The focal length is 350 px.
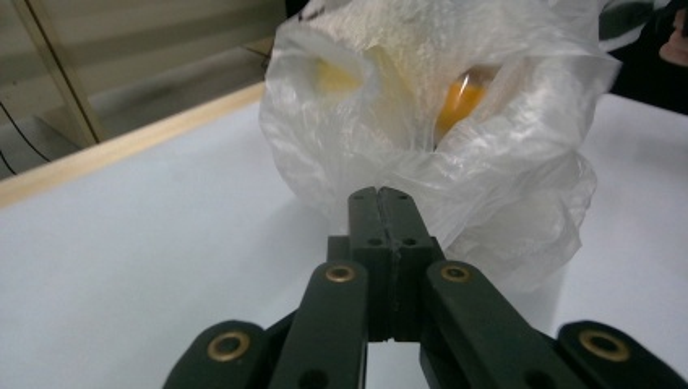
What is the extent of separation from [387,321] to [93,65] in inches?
61.65

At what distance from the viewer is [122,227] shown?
27.1cm

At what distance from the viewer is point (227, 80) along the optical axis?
1986mm

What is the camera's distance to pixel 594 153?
1.230 ft

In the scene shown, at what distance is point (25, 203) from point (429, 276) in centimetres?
35.1

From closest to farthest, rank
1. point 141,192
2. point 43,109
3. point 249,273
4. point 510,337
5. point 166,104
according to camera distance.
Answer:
point 510,337 < point 249,273 < point 141,192 < point 43,109 < point 166,104

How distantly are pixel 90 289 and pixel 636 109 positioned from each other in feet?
2.004

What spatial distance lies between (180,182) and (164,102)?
1.670m

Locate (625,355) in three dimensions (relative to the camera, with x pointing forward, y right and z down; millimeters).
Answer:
(52, 42, 24)

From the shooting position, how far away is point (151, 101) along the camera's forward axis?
1739mm

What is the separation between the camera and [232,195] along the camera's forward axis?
0.303m

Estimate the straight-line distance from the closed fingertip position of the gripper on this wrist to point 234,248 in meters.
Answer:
0.181

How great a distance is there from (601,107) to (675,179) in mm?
138

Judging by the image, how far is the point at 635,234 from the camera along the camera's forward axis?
0.959 feet

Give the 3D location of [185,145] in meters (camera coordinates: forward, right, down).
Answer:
(0.354, -0.160, -0.050)

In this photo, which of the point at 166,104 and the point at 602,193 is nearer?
the point at 602,193

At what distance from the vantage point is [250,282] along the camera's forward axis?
24.3cm

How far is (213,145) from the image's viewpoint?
35.6cm

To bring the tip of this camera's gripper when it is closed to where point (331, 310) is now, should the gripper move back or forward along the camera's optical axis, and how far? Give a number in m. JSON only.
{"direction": "back", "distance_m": 0.050}

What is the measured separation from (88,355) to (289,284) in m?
0.122

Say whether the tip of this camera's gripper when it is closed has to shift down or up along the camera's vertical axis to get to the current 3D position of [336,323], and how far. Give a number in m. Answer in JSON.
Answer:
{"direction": "down", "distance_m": 0.019}

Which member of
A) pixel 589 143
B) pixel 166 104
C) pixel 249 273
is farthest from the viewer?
pixel 166 104

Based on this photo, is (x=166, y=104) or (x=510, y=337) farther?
(x=166, y=104)

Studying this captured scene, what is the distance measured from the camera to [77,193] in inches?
11.65

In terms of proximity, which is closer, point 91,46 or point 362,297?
point 362,297

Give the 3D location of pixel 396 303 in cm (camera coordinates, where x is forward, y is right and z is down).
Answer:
(8.0, 1.2, 2.5)

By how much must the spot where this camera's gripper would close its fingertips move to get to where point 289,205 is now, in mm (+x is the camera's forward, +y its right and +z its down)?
(187, -56, 7)
